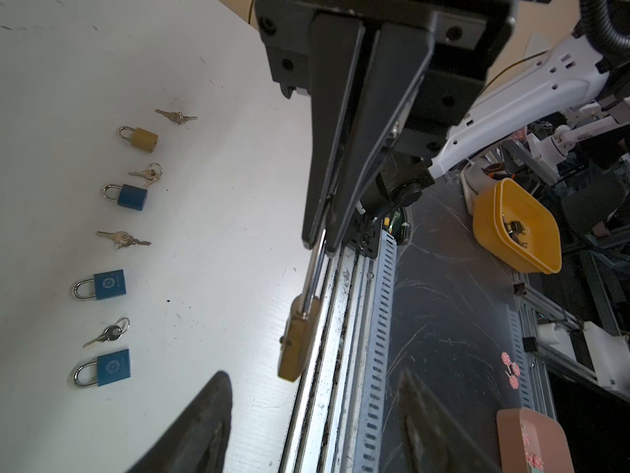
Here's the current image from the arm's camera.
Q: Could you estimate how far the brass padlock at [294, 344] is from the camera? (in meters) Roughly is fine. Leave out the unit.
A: 0.11
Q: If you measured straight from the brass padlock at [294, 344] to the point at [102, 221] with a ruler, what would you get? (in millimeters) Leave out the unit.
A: 300
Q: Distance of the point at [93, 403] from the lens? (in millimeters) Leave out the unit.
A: 238
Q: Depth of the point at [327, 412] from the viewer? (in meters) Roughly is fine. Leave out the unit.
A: 0.33
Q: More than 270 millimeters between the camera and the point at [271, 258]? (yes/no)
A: Yes
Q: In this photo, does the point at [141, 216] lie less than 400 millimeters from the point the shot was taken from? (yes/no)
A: Yes
